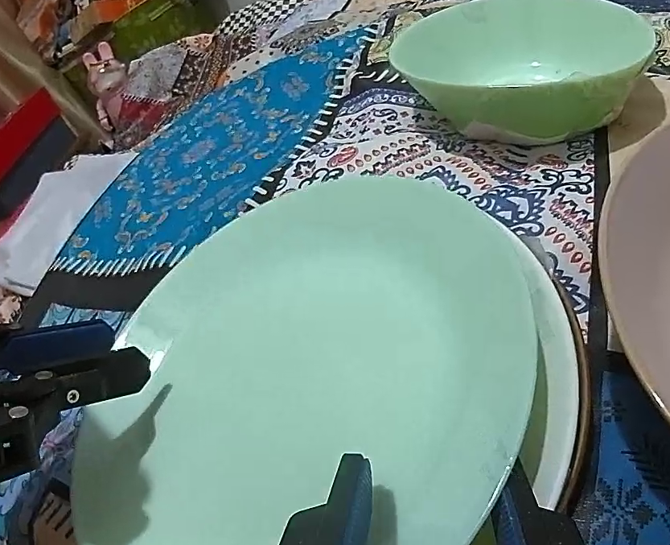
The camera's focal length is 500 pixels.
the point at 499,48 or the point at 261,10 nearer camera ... point at 499,48
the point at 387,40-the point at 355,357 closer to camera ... point at 355,357
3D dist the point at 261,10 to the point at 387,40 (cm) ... 84
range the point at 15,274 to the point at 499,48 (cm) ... 84
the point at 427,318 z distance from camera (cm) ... 15
